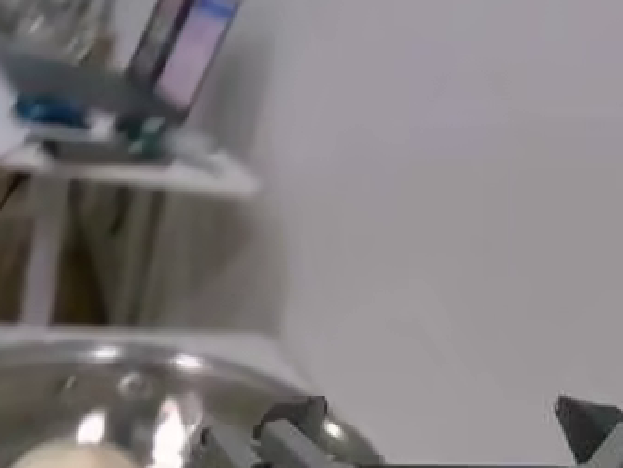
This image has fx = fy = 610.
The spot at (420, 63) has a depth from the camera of 71 cm.
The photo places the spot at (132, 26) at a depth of 179 cm.
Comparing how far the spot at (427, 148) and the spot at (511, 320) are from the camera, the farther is the spot at (427, 148).
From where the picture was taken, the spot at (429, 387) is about 62 cm away.
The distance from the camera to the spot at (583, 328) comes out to 45 cm.
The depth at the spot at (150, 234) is 177 cm.
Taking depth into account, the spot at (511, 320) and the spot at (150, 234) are 139 cm apart.
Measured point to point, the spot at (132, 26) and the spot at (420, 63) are 130 cm apart.
